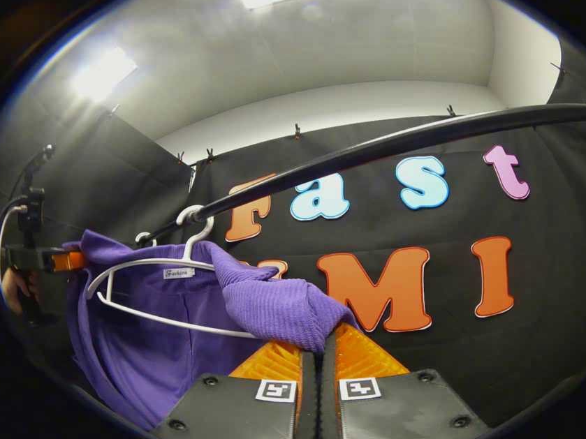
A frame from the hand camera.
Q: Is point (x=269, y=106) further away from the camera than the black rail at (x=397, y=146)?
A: Yes
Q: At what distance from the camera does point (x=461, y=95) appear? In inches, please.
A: Depth: 46.6 in.
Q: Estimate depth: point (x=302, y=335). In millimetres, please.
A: The camera is 102 mm from point (x=302, y=335).
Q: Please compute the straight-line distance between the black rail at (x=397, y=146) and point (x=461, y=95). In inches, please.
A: roughly 78.7 in
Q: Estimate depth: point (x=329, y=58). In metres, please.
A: It's roughly 1.384 m from the lens.
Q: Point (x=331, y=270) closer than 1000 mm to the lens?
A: Yes
